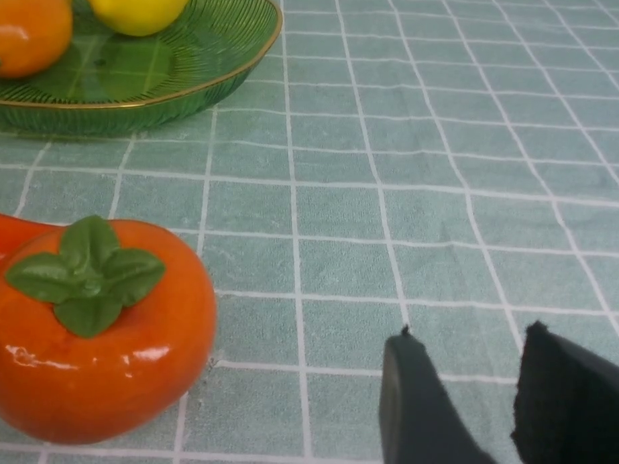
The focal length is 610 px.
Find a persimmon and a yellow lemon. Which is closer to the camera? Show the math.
Persimmon: pixel (90, 325), depth ~ 19.4 cm
Yellow lemon: pixel (137, 7), depth ~ 43.5 cm
Depths: 19.4 < 43.5
Closer to the camera: persimmon
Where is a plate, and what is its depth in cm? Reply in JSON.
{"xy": [125, 84], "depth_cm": 41.3}
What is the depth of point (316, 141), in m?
0.376
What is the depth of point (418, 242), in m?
0.314
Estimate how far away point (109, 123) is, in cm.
34.6
